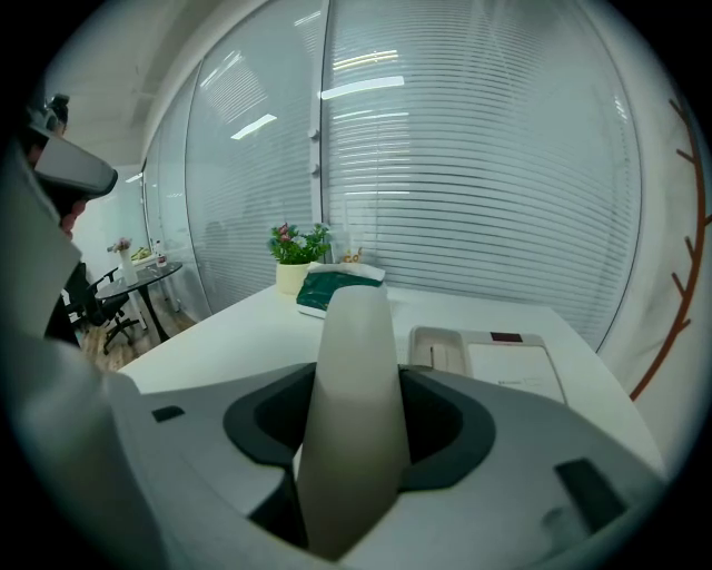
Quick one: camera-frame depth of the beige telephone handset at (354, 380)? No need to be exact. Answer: Estimated at 4in.
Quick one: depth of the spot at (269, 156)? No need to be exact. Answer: Estimated at 18in.
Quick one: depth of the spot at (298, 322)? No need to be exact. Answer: Estimated at 12in.
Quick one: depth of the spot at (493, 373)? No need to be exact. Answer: Estimated at 4in.
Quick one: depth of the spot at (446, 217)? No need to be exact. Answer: Estimated at 15in.
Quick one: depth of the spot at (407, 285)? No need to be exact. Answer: Estimated at 18in.
